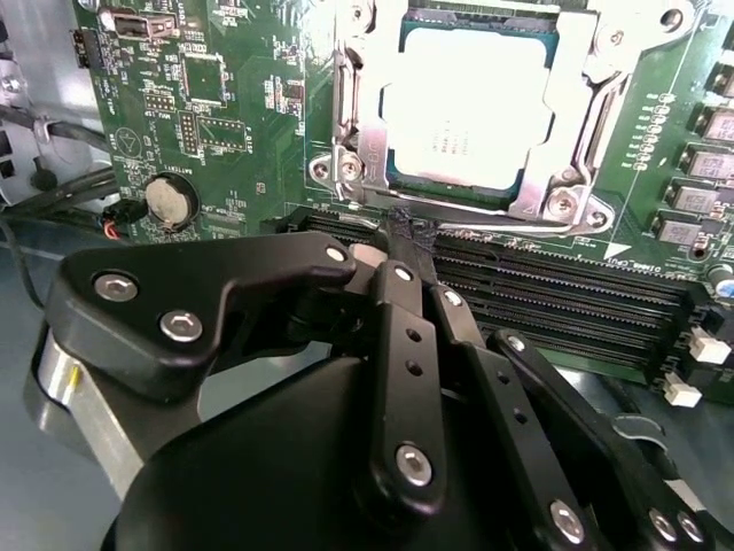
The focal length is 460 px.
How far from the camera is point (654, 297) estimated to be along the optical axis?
5.84 inches

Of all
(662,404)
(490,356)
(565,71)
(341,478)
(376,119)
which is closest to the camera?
(341,478)

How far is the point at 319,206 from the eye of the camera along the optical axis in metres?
0.17

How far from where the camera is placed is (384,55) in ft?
0.43

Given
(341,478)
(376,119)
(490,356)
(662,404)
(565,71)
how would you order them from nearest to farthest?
(341,478) < (490,356) < (565,71) < (376,119) < (662,404)

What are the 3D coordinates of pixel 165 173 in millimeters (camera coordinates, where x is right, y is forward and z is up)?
(-81, 184, 40)

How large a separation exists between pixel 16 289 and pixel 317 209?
143 mm

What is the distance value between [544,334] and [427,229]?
0.06 m

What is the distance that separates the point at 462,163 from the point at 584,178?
0.04m

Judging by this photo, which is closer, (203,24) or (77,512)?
(77,512)

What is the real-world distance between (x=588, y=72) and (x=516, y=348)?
7.6 centimetres

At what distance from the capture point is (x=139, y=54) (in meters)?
0.16

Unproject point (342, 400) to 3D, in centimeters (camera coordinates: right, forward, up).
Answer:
(-0.4, 7.8, -2.2)

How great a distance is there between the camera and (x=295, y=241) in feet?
0.36

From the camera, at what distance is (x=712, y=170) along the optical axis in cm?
12.2

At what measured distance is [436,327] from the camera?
0.375 ft

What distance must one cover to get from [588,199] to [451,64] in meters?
0.06

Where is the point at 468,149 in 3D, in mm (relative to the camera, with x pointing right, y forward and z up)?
(31, 138, 37)

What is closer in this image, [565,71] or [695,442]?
[565,71]

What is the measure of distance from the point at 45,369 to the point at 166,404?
2.2 centimetres

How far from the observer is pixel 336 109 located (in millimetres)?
147

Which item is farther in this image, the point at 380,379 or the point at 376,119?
the point at 376,119

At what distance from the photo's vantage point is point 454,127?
135 millimetres
